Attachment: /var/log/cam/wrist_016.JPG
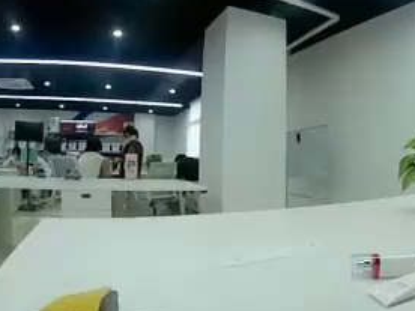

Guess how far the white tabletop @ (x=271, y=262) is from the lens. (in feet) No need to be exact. 2 feet
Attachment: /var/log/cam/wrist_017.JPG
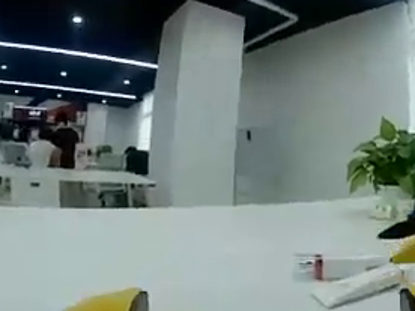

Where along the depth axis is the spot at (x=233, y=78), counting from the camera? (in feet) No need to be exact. 11 feet
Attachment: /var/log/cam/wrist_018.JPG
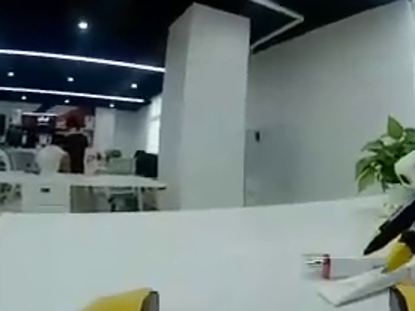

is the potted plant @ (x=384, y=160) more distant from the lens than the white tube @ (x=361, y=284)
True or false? True
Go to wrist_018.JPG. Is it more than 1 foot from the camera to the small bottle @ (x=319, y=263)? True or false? True
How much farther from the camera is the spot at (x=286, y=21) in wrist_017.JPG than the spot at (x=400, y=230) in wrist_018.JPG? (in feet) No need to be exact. 10 feet
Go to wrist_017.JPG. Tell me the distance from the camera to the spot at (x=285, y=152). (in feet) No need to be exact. 12 feet
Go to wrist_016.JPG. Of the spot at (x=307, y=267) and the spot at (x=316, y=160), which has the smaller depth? The spot at (x=307, y=267)
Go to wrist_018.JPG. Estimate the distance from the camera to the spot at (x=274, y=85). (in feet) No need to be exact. 13 feet
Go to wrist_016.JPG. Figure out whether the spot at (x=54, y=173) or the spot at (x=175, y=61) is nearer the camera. The spot at (x=54, y=173)
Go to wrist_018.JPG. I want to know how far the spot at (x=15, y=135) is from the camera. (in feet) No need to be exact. 15 feet
